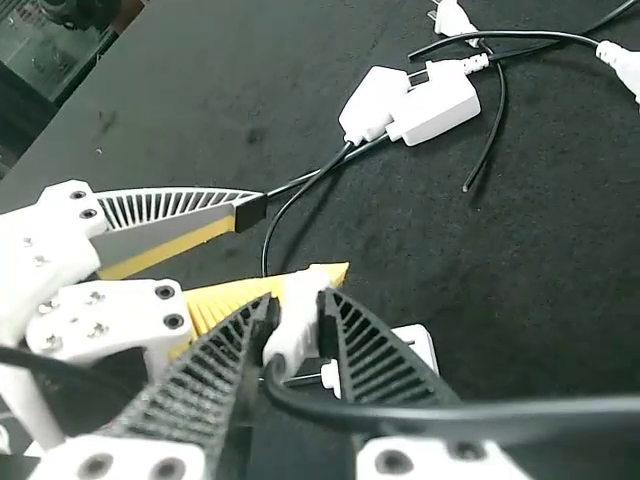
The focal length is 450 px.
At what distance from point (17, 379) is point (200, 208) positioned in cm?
9.2

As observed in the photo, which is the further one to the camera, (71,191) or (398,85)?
(398,85)

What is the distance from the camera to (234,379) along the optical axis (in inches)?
3.76

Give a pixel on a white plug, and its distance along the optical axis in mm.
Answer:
(292, 341), 115 mm

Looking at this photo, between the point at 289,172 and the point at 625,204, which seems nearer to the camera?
the point at 625,204

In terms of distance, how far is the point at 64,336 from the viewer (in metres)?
0.120

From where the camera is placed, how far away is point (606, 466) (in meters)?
0.181

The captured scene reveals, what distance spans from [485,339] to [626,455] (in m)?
0.070

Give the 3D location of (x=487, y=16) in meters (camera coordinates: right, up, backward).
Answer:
(0.117, 0.146, -0.308)

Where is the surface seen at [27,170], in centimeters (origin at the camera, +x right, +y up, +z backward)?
(-31.2, 6.8, -49.6)

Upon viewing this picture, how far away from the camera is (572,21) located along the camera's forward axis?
278mm

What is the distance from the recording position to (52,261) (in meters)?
0.139

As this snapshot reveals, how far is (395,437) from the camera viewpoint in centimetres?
8.1

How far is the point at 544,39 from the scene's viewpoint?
282mm

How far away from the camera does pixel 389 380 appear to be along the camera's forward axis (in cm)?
9.4

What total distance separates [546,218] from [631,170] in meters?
0.046

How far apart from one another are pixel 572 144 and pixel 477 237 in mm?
71
